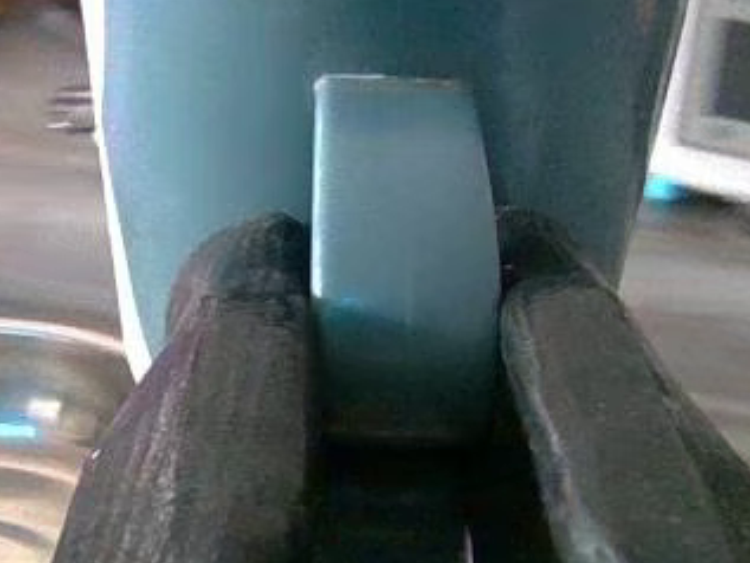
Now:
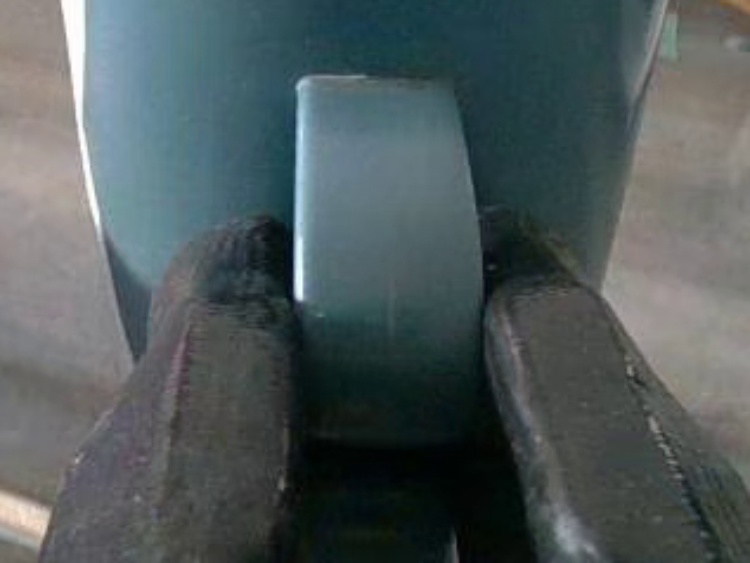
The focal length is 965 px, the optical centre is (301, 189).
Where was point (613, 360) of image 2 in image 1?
on the gripper
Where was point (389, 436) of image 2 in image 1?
on the gripper
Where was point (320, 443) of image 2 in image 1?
on the gripper
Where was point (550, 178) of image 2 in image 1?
on the gripper
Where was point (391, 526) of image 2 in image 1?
on the gripper
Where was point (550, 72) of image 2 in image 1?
on the gripper
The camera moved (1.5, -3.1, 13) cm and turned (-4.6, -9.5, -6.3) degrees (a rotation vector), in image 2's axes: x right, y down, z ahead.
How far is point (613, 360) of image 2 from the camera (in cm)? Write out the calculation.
Same point in image 1: it moves with the camera, so can't triangulate
Depth: about 6.8 cm
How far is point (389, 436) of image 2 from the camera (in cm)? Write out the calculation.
Same point in image 1: it moves with the camera, so can't triangulate
Depth: about 7.3 cm
